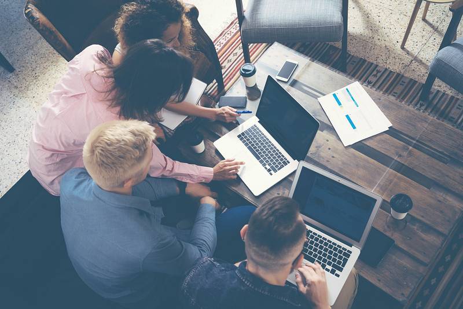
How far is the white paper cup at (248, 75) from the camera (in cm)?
190.0
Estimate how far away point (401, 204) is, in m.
1.49
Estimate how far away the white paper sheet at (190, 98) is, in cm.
198.5
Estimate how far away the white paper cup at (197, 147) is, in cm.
182.5
